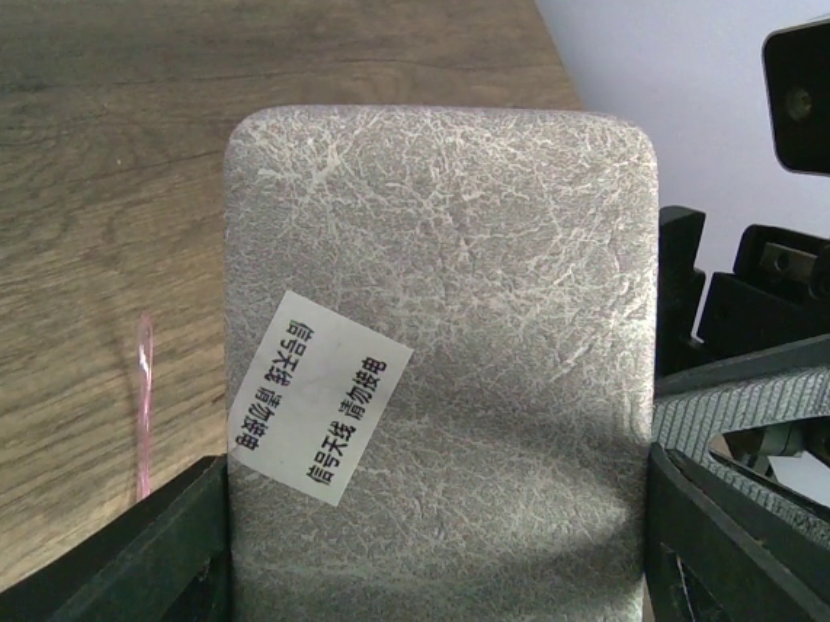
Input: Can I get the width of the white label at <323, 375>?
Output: about 20 millimeters
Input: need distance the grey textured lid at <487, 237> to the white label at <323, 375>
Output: about 31 millimeters
